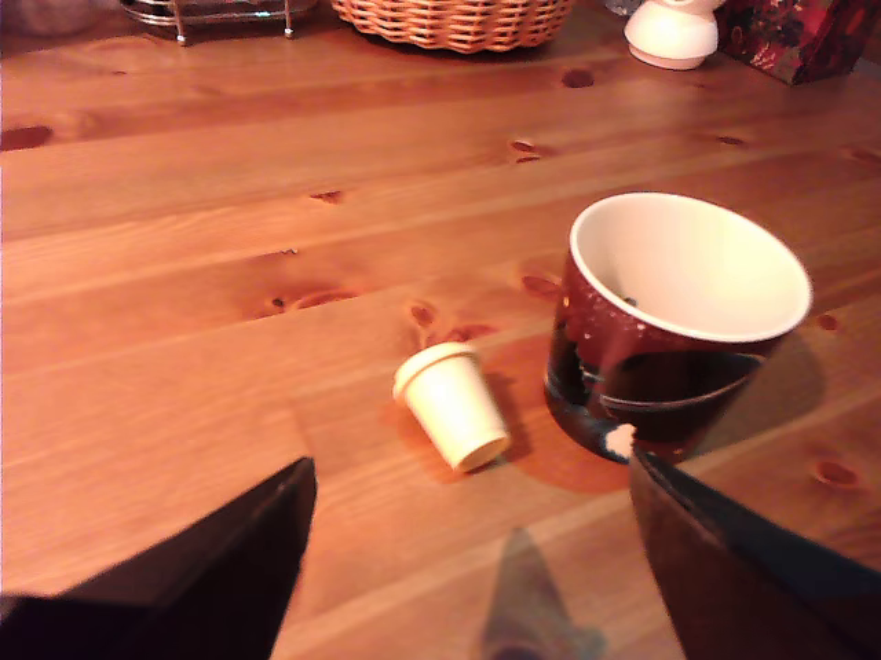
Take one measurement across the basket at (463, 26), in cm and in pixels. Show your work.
Real span ~ 17.3 cm
Edge pixels: (355, 26), (560, 26)
Span in pixels = 560 - 355 = 205 px
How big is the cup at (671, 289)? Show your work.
Real span ~ 10.6 cm
Edge pixels: (557, 423), (735, 215)
Span in pixels = sqrt((735 - 557)**2 + (423 - 215)**2) = 274 px
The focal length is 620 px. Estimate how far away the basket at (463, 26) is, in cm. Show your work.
Distance = focal length * real span / span in pixels = 620 * 17.3 / 205 = 52.3 cm
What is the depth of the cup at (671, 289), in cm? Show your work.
Distance = focal length * real span / span in pixels = 620 * 10.6 / 274 = 24.0 cm
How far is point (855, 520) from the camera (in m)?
0.240
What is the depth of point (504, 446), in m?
0.236
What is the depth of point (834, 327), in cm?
32.2
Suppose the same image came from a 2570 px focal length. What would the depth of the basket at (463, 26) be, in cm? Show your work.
Distance = focal length * real span / span in pixels = 2570 * 17.3 / 205 = 216.9 cm
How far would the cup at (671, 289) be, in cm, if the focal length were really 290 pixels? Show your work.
Distance = focal length * real span / span in pixels = 290 * 10.6 / 274 = 11.2 cm
